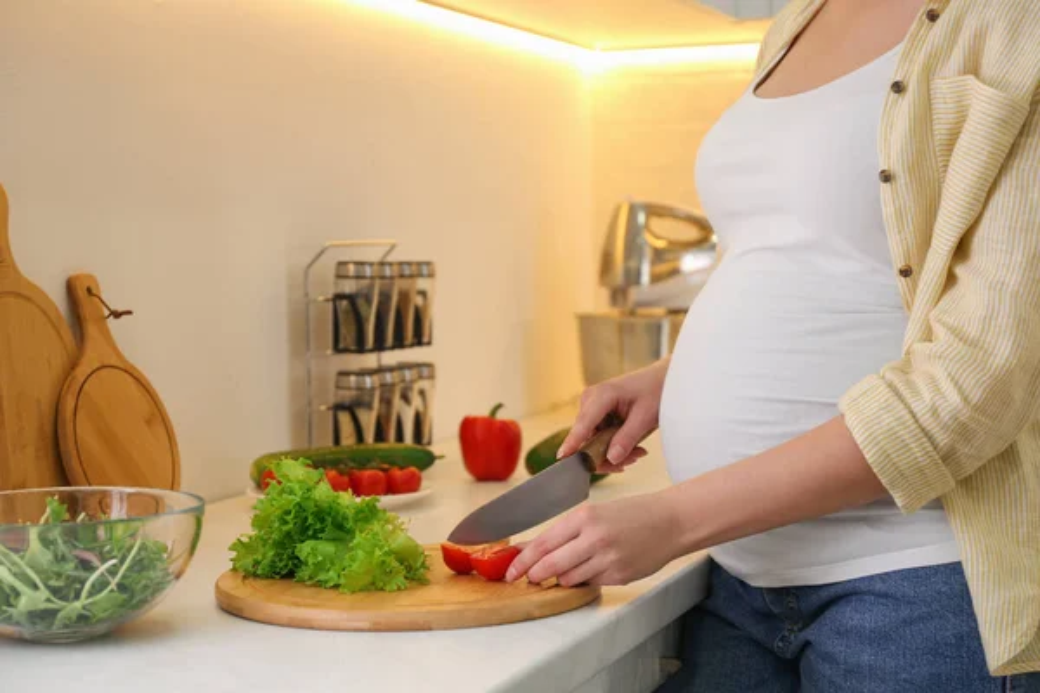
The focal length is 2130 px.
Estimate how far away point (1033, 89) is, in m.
1.935
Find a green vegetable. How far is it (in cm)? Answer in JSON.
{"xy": [326, 537], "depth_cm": 209.3}
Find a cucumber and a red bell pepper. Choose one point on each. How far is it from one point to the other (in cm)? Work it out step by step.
Cucumber: pixel (351, 458), depth ≈ 257.7 cm
Red bell pepper: pixel (491, 446), depth ≈ 273.3 cm
Offset across the image ≈ 16.8 cm
Depth offset = 273.3 - 257.7 = 15.6 cm
Straight-line distance = sqrt(offset across the image^2 + depth offset^2) = sqrt(16.8^2 + 15.6^2) = 22.9 cm
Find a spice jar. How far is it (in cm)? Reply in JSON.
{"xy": [354, 307], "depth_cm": 269.6}
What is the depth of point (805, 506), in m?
1.972
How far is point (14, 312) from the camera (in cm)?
222.4
